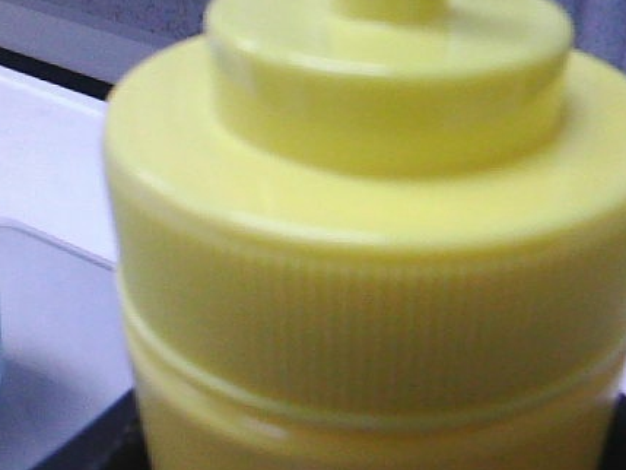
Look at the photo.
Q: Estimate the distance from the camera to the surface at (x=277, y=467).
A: 2.8 inches
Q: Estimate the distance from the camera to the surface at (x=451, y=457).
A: 2.7 inches
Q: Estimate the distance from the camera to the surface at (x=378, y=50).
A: 2.5 inches
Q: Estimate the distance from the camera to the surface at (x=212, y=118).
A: 2.9 inches
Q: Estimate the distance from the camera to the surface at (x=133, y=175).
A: 2.7 inches
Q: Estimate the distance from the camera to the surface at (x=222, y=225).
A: 2.4 inches
